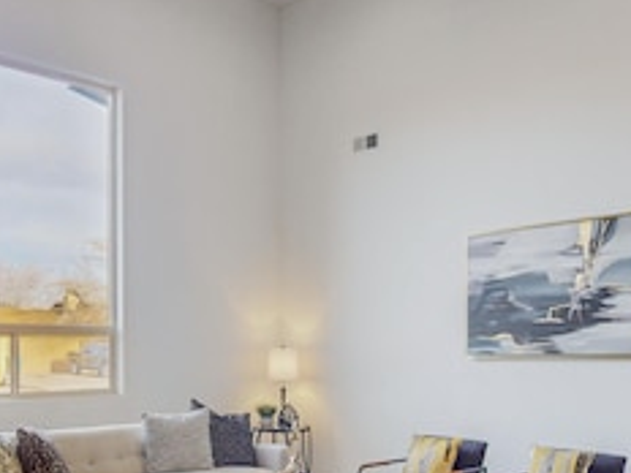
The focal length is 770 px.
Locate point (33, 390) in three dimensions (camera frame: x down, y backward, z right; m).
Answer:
(1.27, -6.21, -2.26)

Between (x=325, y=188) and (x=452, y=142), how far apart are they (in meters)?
1.57

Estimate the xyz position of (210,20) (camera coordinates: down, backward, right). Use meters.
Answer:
(-2.02, -7.82, -0.98)

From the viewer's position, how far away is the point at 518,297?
19.0 feet

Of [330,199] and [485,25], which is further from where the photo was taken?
[330,199]

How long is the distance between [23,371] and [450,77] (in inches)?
167

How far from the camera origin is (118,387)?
21.9ft

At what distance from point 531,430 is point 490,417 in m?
0.39

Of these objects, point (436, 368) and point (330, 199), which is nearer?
point (436, 368)

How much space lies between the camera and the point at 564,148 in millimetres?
5739

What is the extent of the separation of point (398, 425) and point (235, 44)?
4094 mm

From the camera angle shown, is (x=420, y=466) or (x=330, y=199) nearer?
(x=420, y=466)

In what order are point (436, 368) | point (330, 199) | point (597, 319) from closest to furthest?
point (597, 319)
point (436, 368)
point (330, 199)

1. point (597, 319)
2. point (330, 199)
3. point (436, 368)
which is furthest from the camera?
point (330, 199)

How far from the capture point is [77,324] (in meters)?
6.54

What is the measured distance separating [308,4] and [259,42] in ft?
2.04

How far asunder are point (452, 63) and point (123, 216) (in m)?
3.12

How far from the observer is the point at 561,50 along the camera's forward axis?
19.3 feet

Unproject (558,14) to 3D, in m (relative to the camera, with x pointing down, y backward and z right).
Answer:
(-1.62, -5.93, 1.84)

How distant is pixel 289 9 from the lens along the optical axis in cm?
834

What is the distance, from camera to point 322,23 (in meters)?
7.94

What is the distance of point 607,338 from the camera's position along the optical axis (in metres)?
5.22

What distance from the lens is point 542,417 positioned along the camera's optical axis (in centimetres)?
555
